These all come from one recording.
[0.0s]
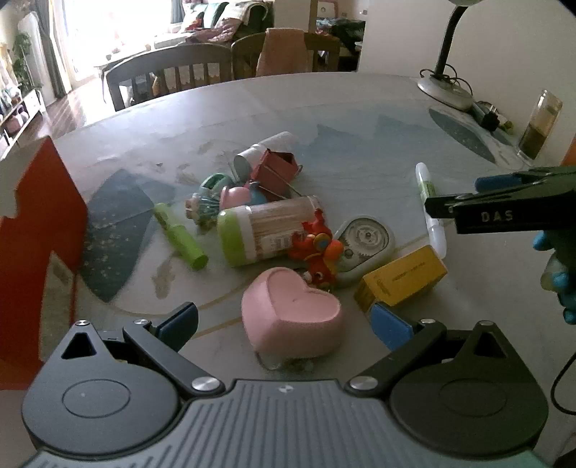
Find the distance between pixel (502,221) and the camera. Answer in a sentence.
Looking through the camera, pixel (502,221) is about 4.7 inches away.
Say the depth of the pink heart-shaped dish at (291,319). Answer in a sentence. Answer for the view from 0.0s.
The camera sees the pink heart-shaped dish at (291,319) at a depth of 6.2 inches.
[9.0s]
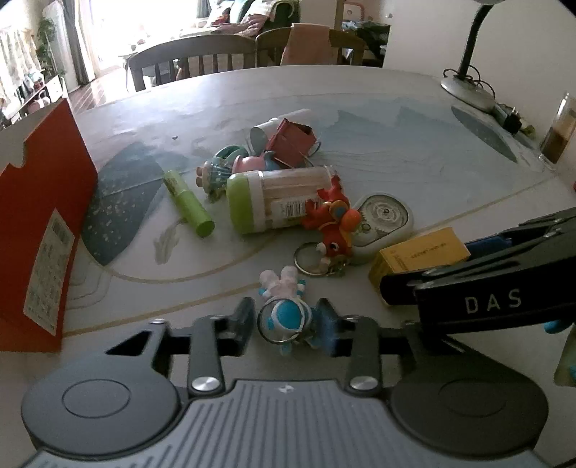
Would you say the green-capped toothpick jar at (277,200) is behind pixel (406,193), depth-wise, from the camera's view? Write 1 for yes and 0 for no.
0
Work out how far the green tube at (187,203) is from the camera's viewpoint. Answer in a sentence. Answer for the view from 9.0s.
The green tube at (187,203) has a depth from the camera of 8.3 inches.
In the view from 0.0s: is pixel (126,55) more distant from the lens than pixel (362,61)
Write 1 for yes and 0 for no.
1
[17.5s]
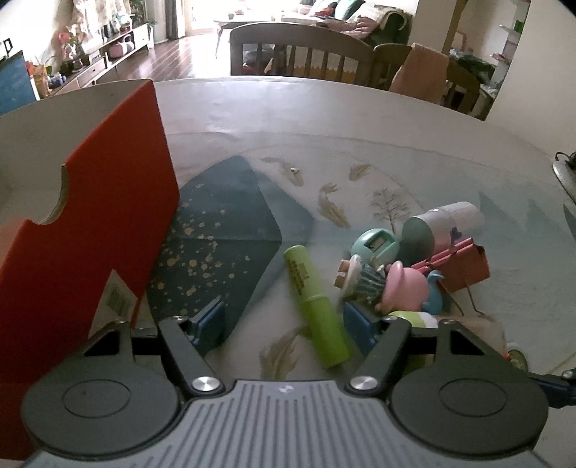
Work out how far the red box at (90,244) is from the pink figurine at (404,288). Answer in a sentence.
Taking depth into account, the red box at (90,244) and the pink figurine at (404,288) are 7.0 inches apart.
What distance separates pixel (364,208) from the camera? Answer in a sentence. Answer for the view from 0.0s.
Pixel (364,208) lies at roughly 10.7 inches from the camera.
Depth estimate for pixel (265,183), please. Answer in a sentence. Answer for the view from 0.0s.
Pixel (265,183) is at a depth of 9.6 inches.
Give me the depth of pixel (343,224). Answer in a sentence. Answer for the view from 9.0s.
The camera is separated from pixel (343,224) by 7.0 inches.
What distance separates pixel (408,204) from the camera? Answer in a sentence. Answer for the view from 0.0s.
The depth at pixel (408,204) is 11.1 inches.
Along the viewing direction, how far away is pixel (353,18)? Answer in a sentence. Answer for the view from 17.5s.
Pixel (353,18) sits 65.5 inches from the camera.
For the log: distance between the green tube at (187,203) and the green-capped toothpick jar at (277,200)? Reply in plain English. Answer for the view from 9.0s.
Straight-line distance, the green tube at (187,203) to the green-capped toothpick jar at (277,200): 3.1 inches.
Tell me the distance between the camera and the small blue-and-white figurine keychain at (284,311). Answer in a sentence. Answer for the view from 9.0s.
From the lens, the small blue-and-white figurine keychain at (284,311) is about 6.0 inches away.
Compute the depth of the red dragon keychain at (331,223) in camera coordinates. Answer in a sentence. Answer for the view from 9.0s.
The camera sees the red dragon keychain at (331,223) at a depth of 7.0 inches.
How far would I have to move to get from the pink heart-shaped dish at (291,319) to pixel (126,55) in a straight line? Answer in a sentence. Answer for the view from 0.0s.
The vector from the pink heart-shaped dish at (291,319) to pixel (126,55) has a length of 131.8 inches.
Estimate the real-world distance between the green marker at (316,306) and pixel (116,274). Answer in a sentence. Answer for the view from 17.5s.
The segment joining the green marker at (316,306) and pixel (116,274) has a length of 4.7 inches.
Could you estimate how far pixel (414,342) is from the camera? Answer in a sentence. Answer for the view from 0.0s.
Looking through the camera, pixel (414,342) is about 3.1 inches away.
